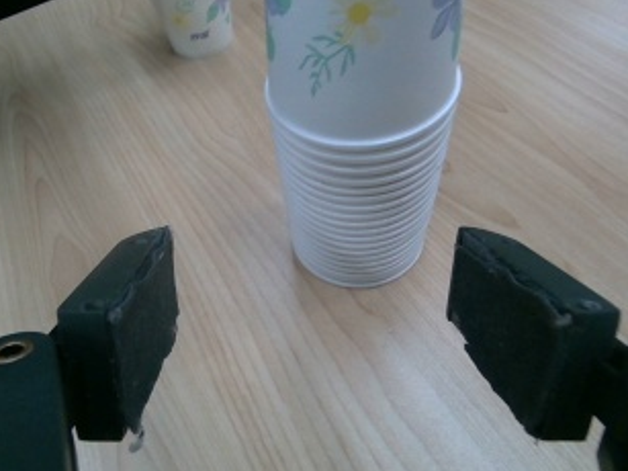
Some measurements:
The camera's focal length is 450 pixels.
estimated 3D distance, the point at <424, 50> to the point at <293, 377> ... 14.8 cm.
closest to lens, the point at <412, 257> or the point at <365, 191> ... The point at <365, 191>.
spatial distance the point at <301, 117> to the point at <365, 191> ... 3.8 cm.
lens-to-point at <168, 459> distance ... 19.0 cm.
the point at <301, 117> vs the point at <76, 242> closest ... The point at <301, 117>.
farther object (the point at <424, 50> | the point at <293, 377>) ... The point at <293, 377>.
